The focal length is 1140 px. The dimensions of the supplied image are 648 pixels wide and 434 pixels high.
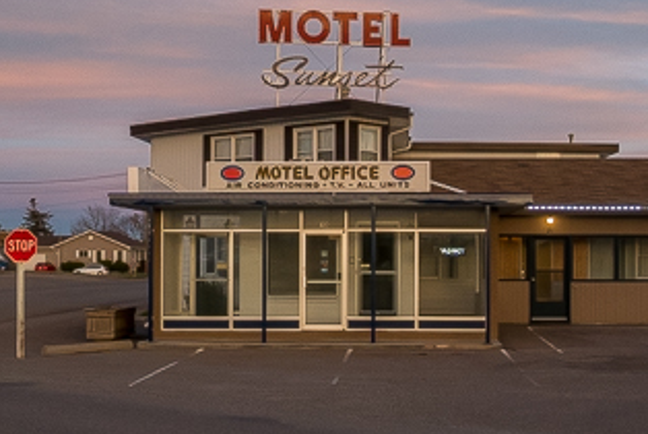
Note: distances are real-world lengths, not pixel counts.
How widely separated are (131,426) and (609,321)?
19375mm

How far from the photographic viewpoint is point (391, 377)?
19.3 metres

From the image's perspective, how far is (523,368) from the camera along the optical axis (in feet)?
67.0

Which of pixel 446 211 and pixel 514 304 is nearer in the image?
pixel 446 211

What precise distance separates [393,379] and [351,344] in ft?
19.8

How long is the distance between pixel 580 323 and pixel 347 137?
26.0 ft

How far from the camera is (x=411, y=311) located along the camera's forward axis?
25896mm

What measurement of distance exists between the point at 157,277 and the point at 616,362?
34.3ft

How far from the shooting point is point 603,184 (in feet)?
102

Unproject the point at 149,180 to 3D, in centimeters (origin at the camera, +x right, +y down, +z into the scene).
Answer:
(-437, -91, 2877)

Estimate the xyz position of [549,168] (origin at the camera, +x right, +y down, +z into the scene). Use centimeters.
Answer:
(655, -140, 3288)

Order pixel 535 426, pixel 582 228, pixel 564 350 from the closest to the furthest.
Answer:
pixel 535 426
pixel 564 350
pixel 582 228

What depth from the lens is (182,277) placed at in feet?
86.2

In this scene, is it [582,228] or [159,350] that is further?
[582,228]

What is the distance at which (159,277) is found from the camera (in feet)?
85.7

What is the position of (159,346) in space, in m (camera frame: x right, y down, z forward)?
(-3.59, 2.82, 25.26)

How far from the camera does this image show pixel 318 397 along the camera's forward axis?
16591mm

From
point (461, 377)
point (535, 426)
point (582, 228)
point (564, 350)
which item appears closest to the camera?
point (535, 426)

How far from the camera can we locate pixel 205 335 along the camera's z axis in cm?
2592

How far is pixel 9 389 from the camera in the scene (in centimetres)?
1745

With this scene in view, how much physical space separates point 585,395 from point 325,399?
3.82m

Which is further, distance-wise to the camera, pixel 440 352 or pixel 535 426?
pixel 440 352

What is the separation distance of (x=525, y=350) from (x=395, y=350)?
2.73m
